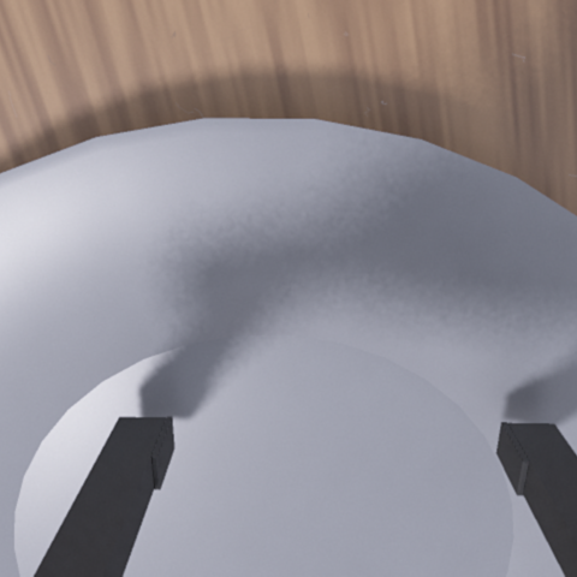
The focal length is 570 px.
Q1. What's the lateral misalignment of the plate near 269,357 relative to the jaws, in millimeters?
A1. That's 18 mm to the left.

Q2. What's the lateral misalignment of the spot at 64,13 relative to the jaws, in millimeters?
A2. That's 63 mm to the left.

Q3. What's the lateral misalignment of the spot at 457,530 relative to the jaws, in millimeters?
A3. That's 39 mm to the right.

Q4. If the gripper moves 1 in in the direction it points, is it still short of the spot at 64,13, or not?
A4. Nope.

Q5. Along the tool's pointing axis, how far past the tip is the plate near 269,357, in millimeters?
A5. The plate near 269,357: 9 mm.

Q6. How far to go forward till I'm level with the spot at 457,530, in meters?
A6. 0.01 m ahead.

